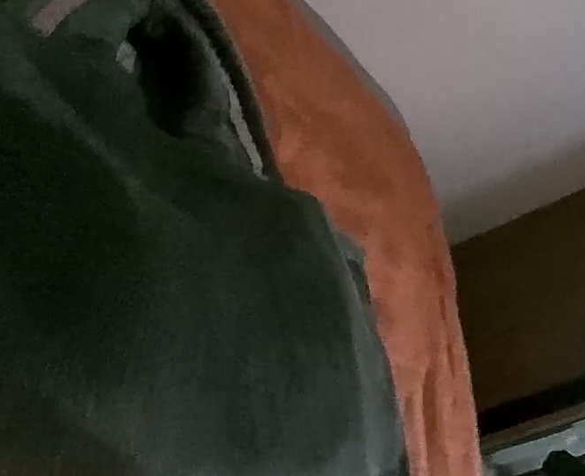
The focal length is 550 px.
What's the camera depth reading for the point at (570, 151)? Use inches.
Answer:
56 inches
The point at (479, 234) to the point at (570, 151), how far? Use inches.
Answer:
16 inches
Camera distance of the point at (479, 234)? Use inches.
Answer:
65 inches
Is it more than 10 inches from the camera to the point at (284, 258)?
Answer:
Yes
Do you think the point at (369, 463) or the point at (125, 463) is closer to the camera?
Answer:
The point at (125, 463)
